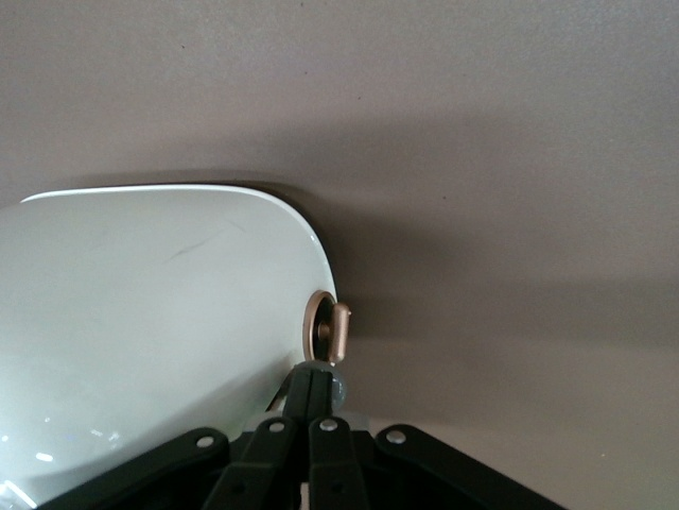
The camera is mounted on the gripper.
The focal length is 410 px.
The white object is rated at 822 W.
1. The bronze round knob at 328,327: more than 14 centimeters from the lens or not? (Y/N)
Y
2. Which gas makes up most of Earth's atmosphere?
Nitrogen
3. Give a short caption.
A black gripper reaches toward a glossy white object with a copper-coloured fitting.
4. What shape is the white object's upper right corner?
Smoothly rounded
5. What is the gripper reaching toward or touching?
The glossy white object, near its copper-coloured fitting
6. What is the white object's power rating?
The white object is rated at 822 W.
